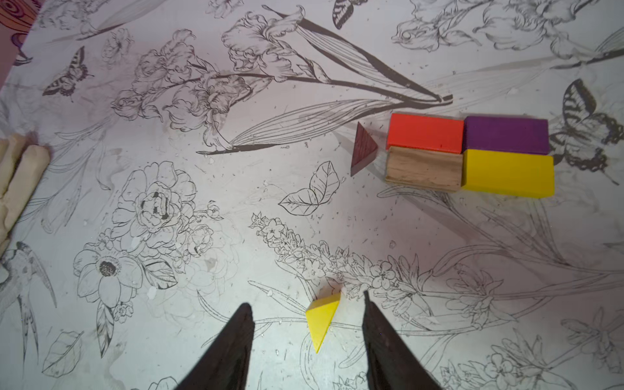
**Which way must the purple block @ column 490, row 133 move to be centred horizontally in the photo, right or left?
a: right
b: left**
b: left

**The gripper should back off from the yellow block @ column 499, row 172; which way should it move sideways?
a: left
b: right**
a: left

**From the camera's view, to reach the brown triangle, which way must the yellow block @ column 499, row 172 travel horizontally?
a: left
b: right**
a: left

